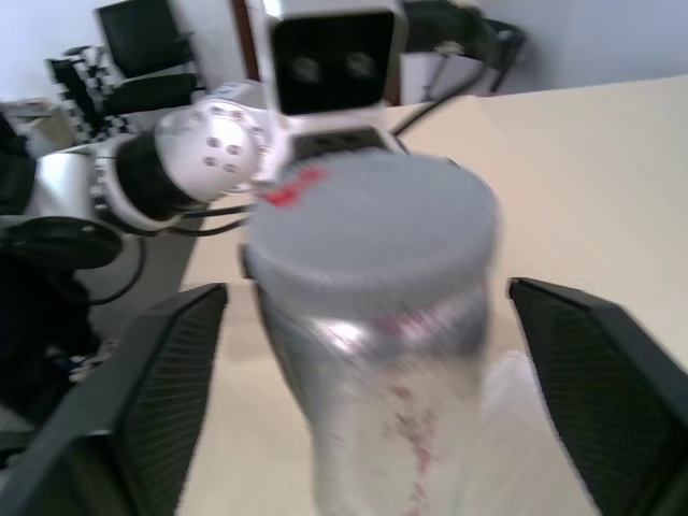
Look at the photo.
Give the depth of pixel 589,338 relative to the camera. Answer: Looks like 2.8 in.
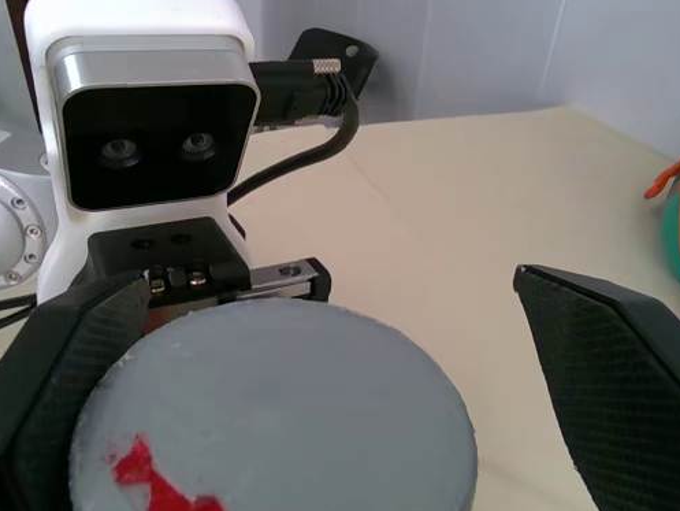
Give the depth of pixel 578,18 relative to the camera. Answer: Looks like 31.2 in.
